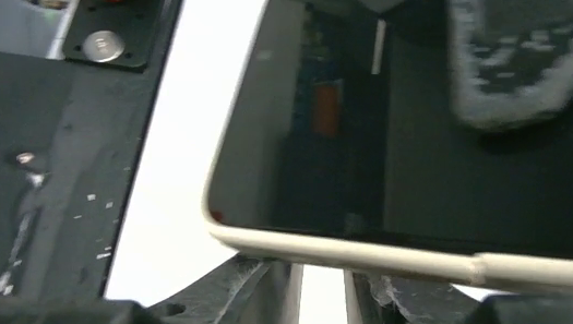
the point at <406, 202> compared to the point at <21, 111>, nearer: The point at <406, 202>
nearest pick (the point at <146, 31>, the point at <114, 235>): The point at <114, 235>
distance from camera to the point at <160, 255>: 35.0 cm
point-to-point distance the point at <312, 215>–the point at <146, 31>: 37.6 cm
